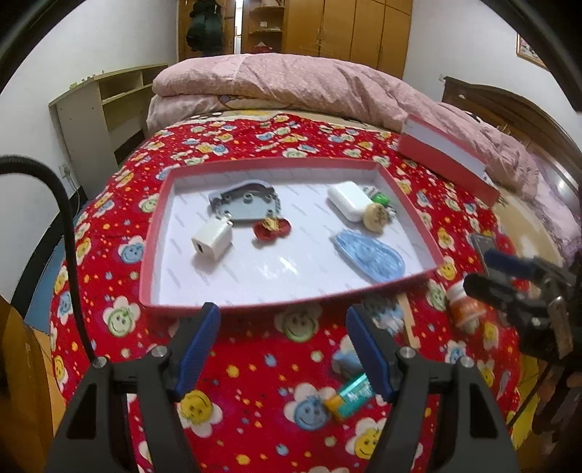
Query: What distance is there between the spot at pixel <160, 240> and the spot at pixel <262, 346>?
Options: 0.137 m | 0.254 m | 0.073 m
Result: 0.137 m
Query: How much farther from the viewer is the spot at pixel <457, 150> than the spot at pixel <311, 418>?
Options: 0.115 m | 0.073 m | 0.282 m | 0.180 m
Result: 0.282 m
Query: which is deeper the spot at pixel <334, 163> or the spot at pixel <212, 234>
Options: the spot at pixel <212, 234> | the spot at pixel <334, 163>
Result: the spot at pixel <334, 163>
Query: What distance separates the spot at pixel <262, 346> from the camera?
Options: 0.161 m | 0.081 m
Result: 0.161 m
